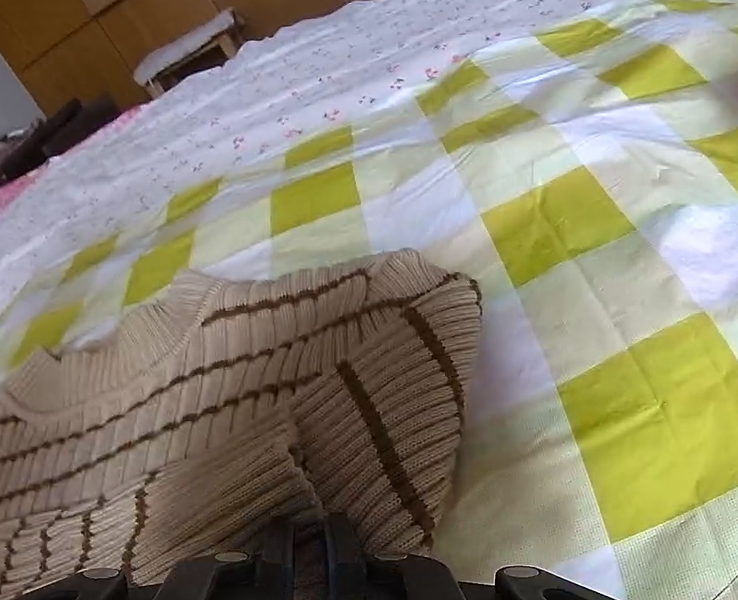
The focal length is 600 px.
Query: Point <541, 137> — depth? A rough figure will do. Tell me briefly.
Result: Its depth is about 11 inches.
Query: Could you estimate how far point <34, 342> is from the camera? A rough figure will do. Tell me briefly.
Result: Approximately 15 inches.
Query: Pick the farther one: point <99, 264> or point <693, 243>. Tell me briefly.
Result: Point <99, 264> lies farther out.
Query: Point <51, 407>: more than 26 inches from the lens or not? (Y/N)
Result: N
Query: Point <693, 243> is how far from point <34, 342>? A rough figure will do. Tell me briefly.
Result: About 16 inches.
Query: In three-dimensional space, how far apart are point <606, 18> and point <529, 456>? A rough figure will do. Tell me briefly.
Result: It comes to 16 inches.
